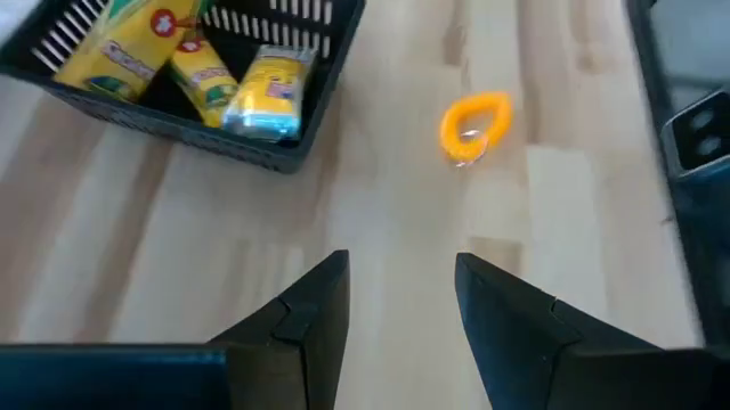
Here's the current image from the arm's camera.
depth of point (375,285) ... 20.2 cm
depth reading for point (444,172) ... 23.2 cm
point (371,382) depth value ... 18.4 cm
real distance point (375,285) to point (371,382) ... 4.9 cm
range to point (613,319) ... 20.8 cm
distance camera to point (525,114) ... 25.5 cm
